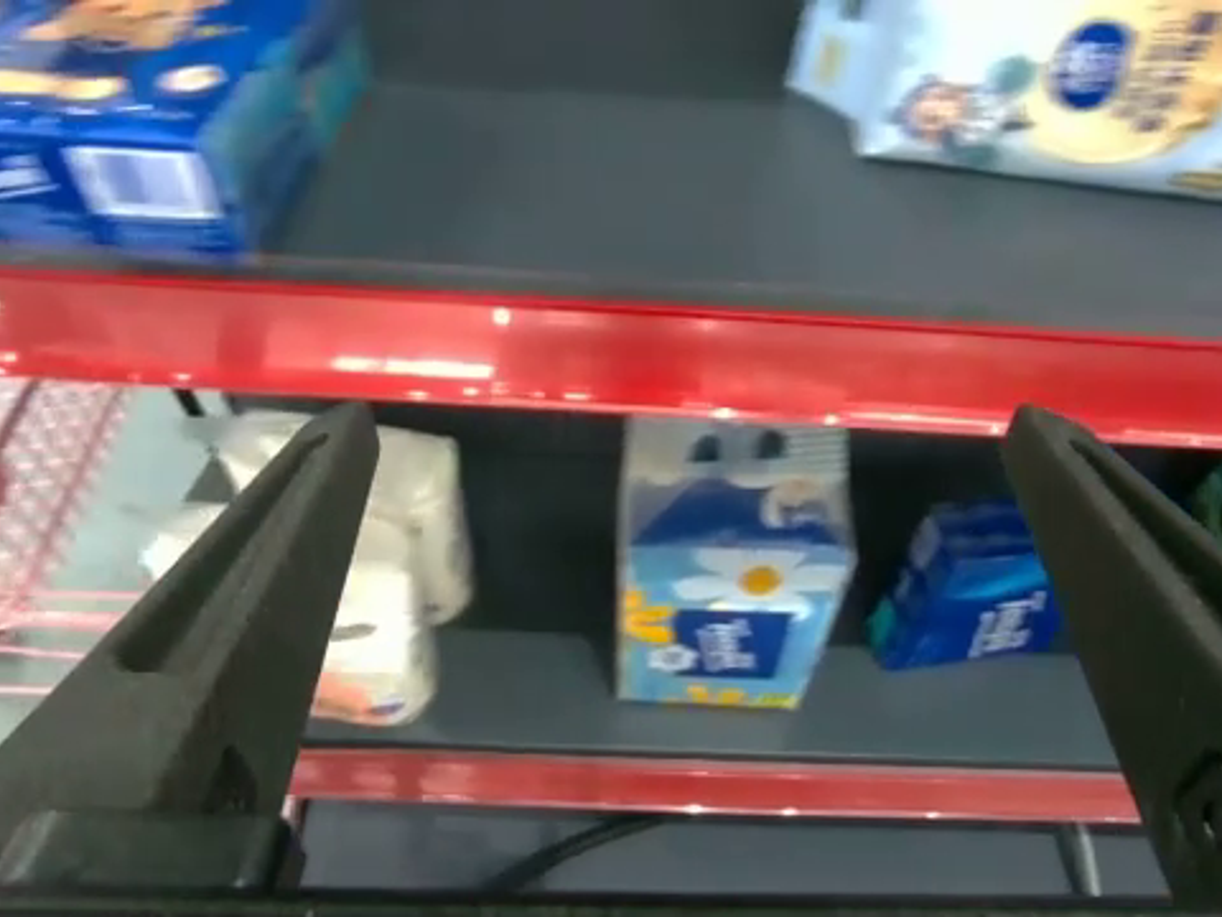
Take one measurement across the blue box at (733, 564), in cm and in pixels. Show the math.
Actual size ~ 13.9 cm
Edges: (618, 558), (850, 571)
Apparent size = sqrt((850 - 618)**2 + (571 - 558)**2) = 232 px
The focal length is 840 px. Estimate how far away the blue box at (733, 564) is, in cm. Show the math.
Depth = focal length * actual size / apparent size = 840 * 13.9 / 232 = 50.3 cm
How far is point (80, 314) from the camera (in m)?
0.29
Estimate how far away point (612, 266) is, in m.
0.30
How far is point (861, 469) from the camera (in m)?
0.77
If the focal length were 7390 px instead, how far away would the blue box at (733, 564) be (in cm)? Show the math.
Depth = focal length * actual size / apparent size = 7390 * 13.9 / 232 = 442.8 cm
